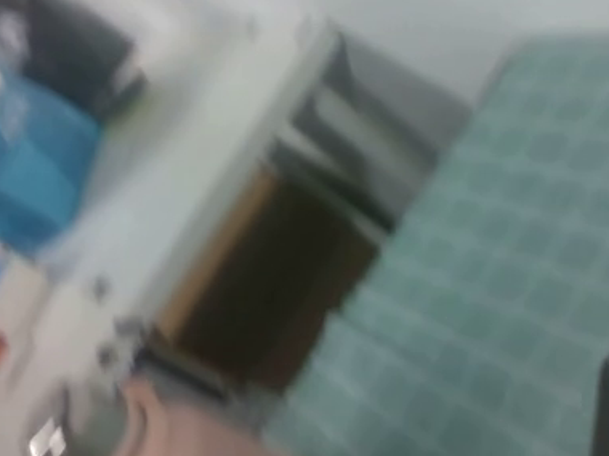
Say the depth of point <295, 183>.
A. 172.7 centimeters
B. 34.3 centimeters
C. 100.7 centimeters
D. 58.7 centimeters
A
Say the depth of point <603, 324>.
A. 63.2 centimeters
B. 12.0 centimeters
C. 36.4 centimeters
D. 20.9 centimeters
A
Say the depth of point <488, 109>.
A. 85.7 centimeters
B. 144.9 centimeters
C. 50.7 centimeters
A
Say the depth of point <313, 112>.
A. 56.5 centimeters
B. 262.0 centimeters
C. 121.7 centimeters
C
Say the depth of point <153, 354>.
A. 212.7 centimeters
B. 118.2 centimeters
A
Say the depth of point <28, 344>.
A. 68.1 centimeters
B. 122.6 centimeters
B
